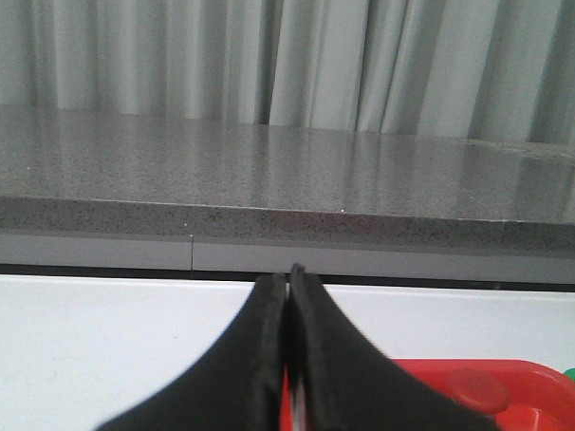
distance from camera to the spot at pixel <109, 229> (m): 0.55
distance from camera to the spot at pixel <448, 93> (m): 1.08
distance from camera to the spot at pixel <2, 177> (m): 0.58
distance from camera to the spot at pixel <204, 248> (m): 0.57
